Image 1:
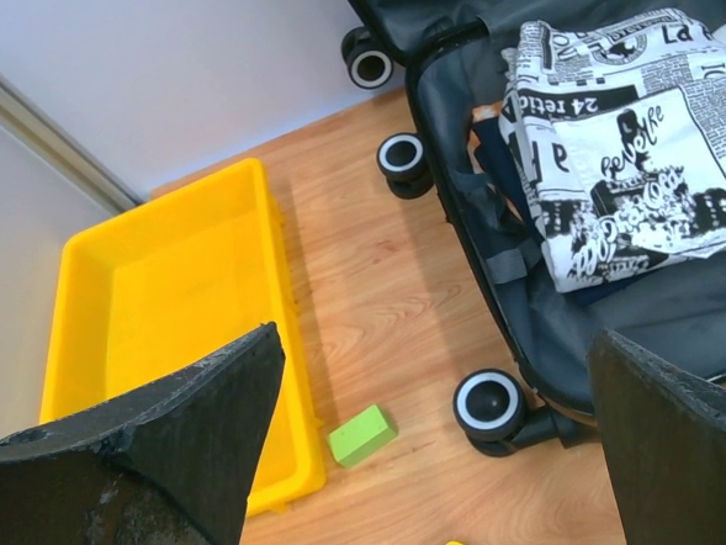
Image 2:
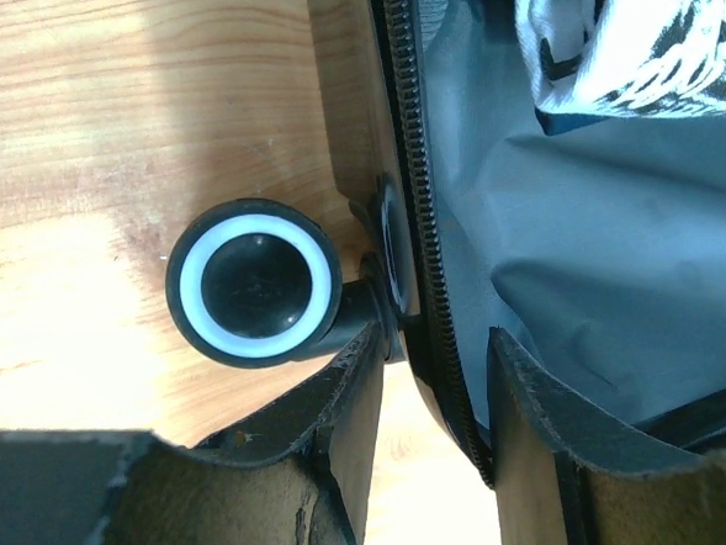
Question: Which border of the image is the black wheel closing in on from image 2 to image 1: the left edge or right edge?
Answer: right edge

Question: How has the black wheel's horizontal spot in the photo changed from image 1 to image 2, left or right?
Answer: left

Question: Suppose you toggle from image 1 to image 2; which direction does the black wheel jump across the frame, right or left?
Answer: left

